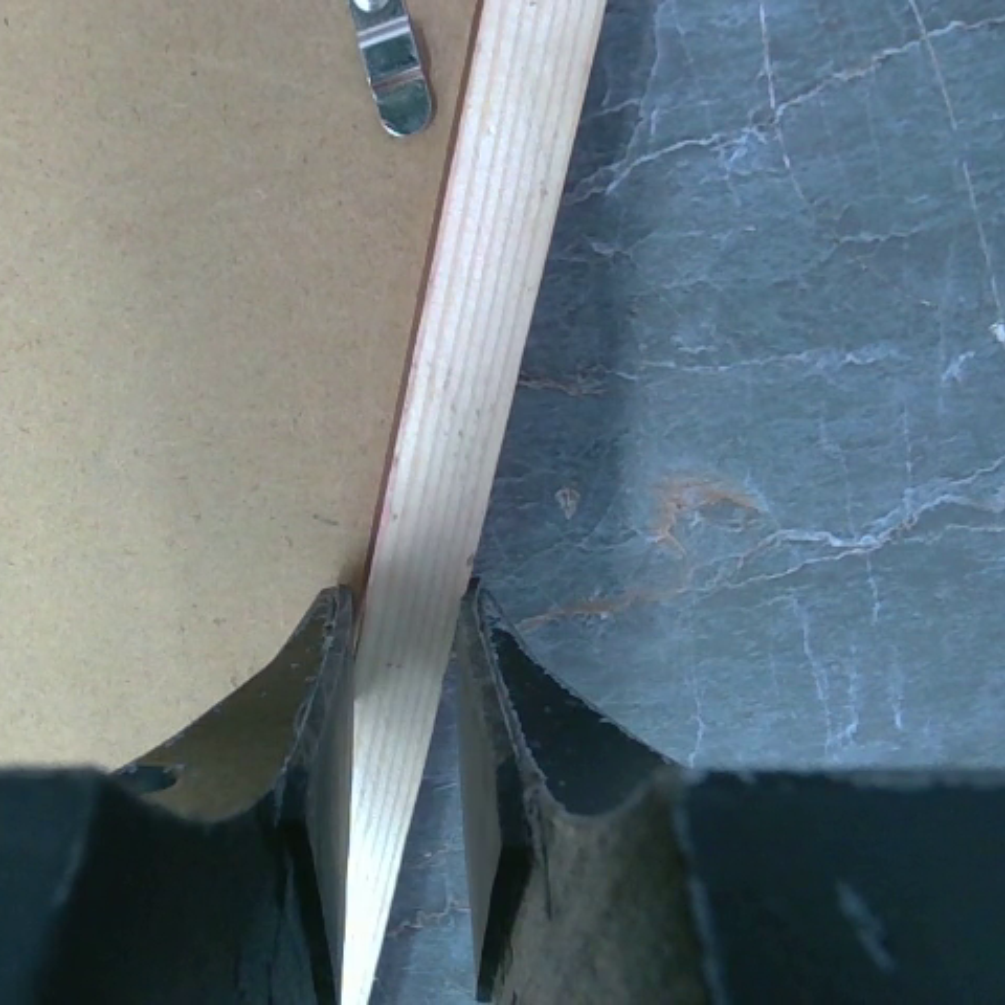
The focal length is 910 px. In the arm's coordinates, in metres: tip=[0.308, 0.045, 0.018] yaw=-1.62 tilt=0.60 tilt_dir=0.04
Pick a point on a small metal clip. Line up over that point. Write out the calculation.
Small metal clip: pixel (388, 72)
Spot straight below the gripper: (412, 589)
Offset right in the picture ≈ -0.003 m
Offset up in the picture ≈ 0.082 m
Picture right, in the arm's axes = (cos(yaw), sin(yaw)) = (cos(-1.62), sin(-1.62)) = (-0.049, -0.999)
Picture up, in the arm's axes = (-sin(yaw), cos(yaw)) = (0.999, -0.049)
Move = offset right × picture right + offset up × picture up = -0.003 × (-0.049, -0.999) + 0.082 × (0.999, -0.049) = (0.082, -0.001) m
New position = tip + move = (0.308, 0.045) + (0.082, -0.001) = (0.390, 0.044) m
Distance to move = √(0.082² + (-0.001)²) = 0.082 m
Already lined up (within 0.02 m)? 0.082 ≥ 0.02, so no
